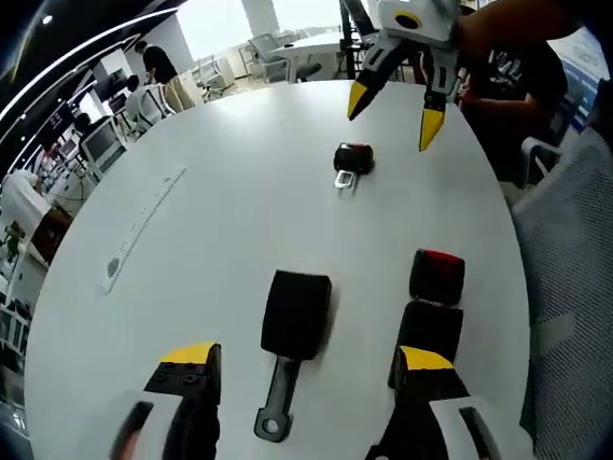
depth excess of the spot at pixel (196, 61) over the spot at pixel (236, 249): 274.0 centimeters
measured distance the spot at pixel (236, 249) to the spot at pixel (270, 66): 217.2 centimeters
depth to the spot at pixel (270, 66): 173.7 centimeters
